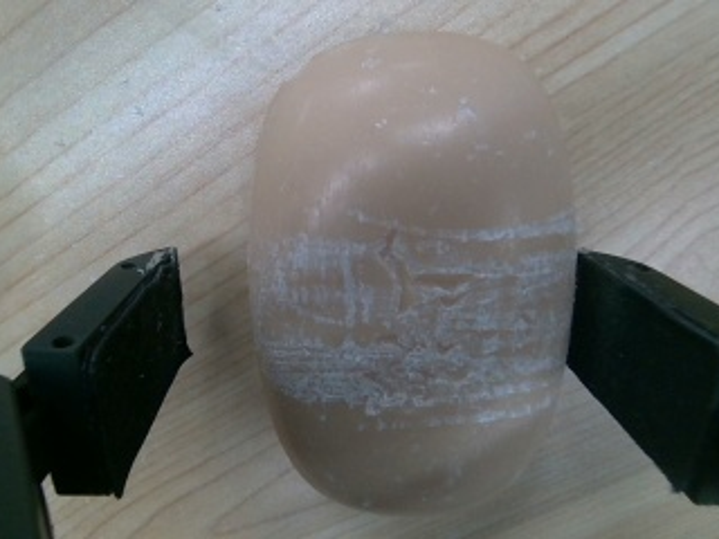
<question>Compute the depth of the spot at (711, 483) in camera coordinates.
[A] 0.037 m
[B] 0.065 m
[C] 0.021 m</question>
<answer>B</answer>
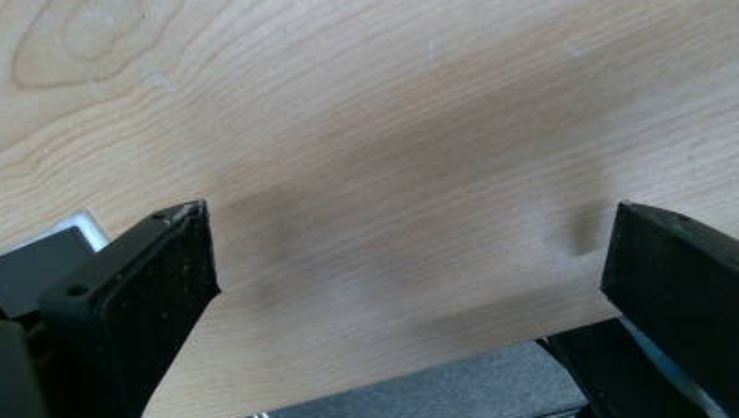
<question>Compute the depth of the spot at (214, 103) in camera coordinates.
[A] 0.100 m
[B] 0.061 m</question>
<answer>A</answer>
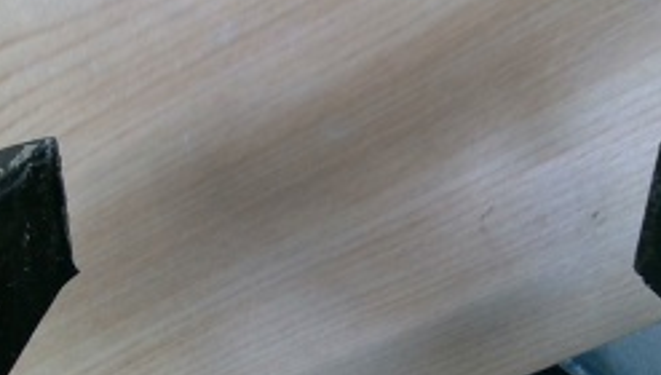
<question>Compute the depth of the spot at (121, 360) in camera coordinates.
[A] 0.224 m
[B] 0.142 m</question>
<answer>B</answer>
